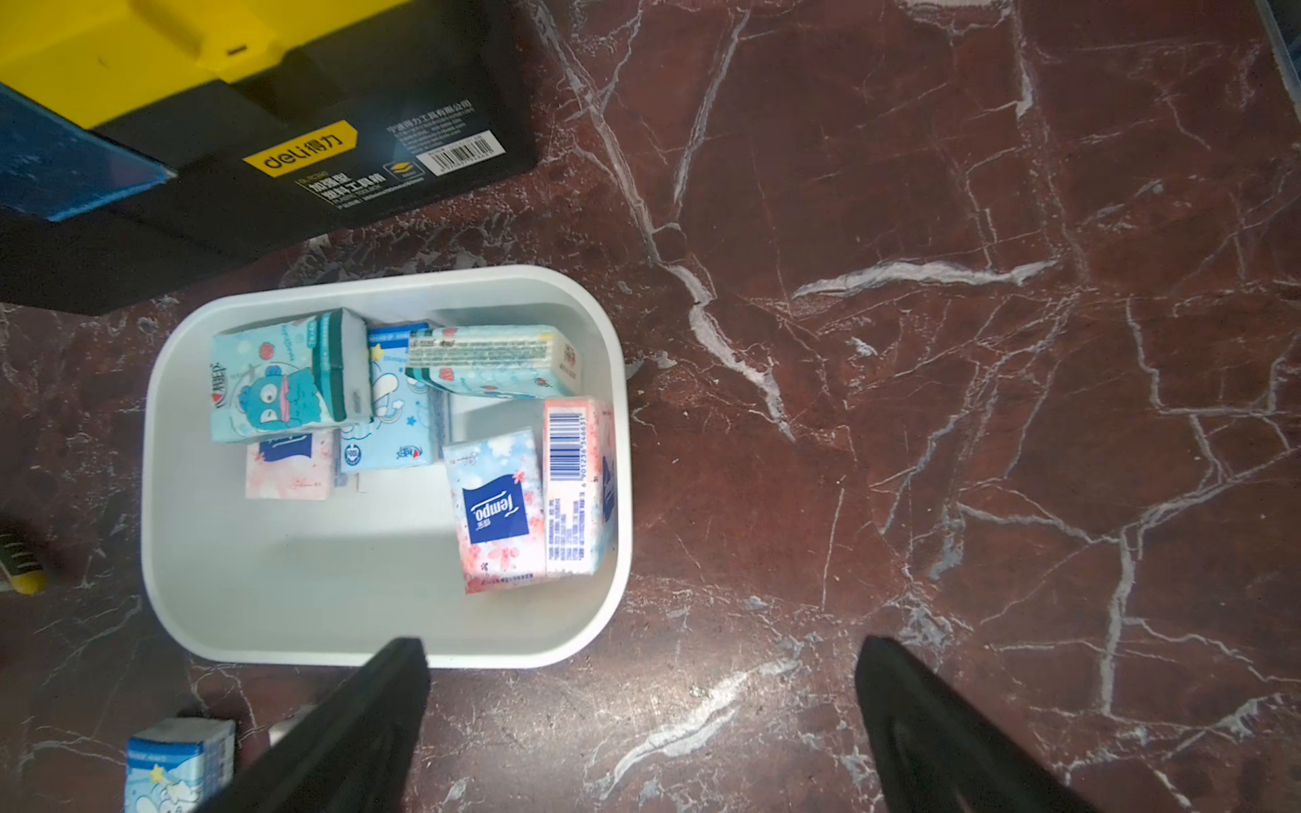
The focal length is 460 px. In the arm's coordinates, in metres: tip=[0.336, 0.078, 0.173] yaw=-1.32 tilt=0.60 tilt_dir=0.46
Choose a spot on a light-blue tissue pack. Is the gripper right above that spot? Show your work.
Light-blue tissue pack: at (404, 435)
Going straight down, the gripper lands at: (681, 536)
Offset right in the picture ≈ -0.147 m
Offset up in the picture ≈ 0.049 m
Picture right, in the arm's axes = (cos(yaw), sin(yaw)) = (cos(-1.32), sin(-1.32)) = (0.248, -0.969)
Picture up, in the arm's axes = (-sin(yaw), cos(yaw)) = (0.969, 0.248)
Move = offset right × picture right + offset up × picture up = -0.147 × (0.248, -0.969) + 0.049 × (0.969, 0.248) = (0.011, 0.155) m
Target = tip + move = (0.336, 0.078) + (0.011, 0.155) = (0.347, 0.233) m
Length of the move = √(0.011² + 0.155²) = 0.155 m
Lined up (within 0.02 m)? 0.155 ≥ 0.02, so no
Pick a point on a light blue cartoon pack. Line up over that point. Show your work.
Light blue cartoon pack: at (291, 374)
Going straight down, the gripper lands at: (681, 536)
Offset right in the picture ≈ -0.189 m
Offset up in the picture ≈ 0.075 m
Picture right, in the arm's axes = (cos(yaw), sin(yaw)) = (cos(-1.32), sin(-1.32)) = (0.248, -0.969)
Picture up, in the arm's axes = (-sin(yaw), cos(yaw)) = (0.969, 0.248)
Move = offset right × picture right + offset up × picture up = -0.189 × (0.248, -0.969) + 0.075 × (0.969, 0.248) = (0.026, 0.202) m
Target = tip + move = (0.336, 0.078) + (0.026, 0.202) = (0.362, 0.280) m
Length of the move = √(0.026² + 0.202²) = 0.204 m
Already lined up (within 0.02 m)? 0.204 ≥ 0.02, so no
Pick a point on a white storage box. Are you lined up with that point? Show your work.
White storage box: at (273, 580)
Going straight down, the gripper lands at: (681, 536)
Offset right in the picture ≈ -0.235 m
Offset up in the picture ≈ -0.028 m
Picture right, in the arm's axes = (cos(yaw), sin(yaw)) = (cos(-1.32), sin(-1.32)) = (0.248, -0.969)
Picture up, in the arm's axes = (-sin(yaw), cos(yaw)) = (0.969, 0.248)
Move = offset right × picture right + offset up × picture up = -0.235 × (0.248, -0.969) + (-0.028) × (0.969, 0.248) = (-0.085, 0.221) m
Target = tip + move = (0.336, 0.078) + (-0.085, 0.221) = (0.251, 0.299) m
Length of the move = √((-0.085)² + 0.221²) = 0.237 m
Lined up (within 0.02 m)? 0.237 ≥ 0.02, so no
